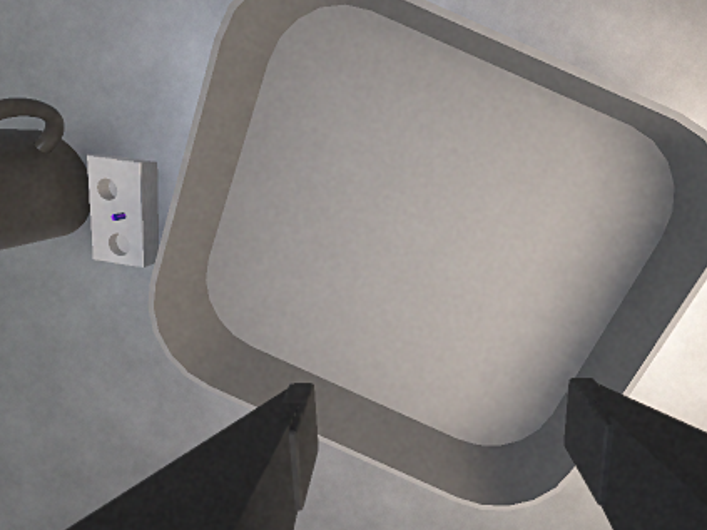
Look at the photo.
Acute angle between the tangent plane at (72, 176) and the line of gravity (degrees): 0
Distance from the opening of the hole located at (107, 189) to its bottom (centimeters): 1
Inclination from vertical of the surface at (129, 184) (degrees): 90
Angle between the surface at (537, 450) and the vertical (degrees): 0
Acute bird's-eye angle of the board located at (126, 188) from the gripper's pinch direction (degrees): 82
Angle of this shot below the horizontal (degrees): 71
